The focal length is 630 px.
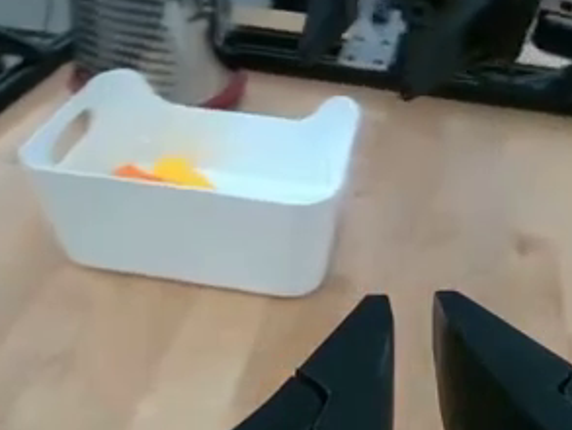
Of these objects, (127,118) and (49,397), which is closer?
(49,397)

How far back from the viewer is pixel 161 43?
1.769 feet

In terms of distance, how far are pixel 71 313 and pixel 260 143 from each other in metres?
0.184

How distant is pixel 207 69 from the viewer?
1.879 feet

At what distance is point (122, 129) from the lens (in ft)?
1.663

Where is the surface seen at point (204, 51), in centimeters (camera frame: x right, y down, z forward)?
(-7.0, -14.3, 56.2)

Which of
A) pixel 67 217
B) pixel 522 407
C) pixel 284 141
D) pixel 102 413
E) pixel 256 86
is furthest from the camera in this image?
pixel 256 86

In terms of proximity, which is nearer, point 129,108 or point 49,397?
point 49,397

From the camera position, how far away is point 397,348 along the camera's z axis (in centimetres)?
37.7

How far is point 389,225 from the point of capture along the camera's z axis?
1.540 ft

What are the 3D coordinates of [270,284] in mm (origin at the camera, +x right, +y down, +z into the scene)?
(-9, 43, 403)

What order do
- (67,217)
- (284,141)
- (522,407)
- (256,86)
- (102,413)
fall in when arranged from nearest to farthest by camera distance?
(522,407) → (102,413) → (67,217) → (284,141) → (256,86)

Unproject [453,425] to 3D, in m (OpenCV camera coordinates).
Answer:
(0.024, 0.030, 0.089)

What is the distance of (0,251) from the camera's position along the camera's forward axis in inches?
17.47

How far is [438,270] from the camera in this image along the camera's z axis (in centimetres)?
43.0

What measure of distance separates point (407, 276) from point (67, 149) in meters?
0.267

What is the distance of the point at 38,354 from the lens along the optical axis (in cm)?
37.5

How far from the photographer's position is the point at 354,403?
0.067 meters

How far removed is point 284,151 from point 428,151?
0.141 metres

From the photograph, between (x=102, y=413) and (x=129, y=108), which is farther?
(x=129, y=108)

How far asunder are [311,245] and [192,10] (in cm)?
26.1

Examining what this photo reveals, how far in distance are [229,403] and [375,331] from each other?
27.7 cm

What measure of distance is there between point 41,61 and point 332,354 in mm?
628
